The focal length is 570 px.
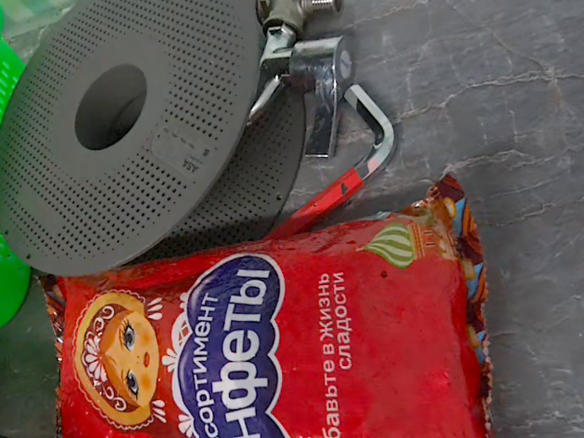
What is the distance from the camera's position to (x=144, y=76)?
1.087ft

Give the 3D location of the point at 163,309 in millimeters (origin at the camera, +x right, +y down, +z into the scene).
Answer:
(-65, 42, 275)

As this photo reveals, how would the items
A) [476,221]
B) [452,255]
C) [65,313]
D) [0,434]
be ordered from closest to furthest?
[452,255]
[476,221]
[65,313]
[0,434]

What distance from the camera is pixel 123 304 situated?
287mm

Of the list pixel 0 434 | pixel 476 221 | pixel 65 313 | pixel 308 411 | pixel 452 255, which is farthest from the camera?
pixel 0 434

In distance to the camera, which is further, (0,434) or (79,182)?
(0,434)

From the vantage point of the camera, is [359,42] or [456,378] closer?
[456,378]

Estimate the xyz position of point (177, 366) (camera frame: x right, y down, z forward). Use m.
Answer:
(-0.055, 0.065, 0.261)

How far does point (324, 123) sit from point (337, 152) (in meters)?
0.017

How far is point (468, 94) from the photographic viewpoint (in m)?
0.317

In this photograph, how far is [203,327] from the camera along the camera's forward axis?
26.0cm

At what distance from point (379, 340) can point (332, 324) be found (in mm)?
20

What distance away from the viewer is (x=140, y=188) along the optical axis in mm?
298

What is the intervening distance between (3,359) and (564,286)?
1.143 ft

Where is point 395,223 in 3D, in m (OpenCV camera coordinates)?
(0.044, 0.002, 0.267)

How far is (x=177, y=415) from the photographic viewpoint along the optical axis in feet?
0.848

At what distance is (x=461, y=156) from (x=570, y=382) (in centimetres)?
11.1

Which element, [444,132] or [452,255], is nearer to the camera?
[452,255]

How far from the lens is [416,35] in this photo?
0.344 meters

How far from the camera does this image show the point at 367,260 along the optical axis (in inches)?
10.18

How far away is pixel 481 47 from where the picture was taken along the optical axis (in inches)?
12.78

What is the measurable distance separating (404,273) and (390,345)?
1.19 inches

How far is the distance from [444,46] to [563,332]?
0.509ft
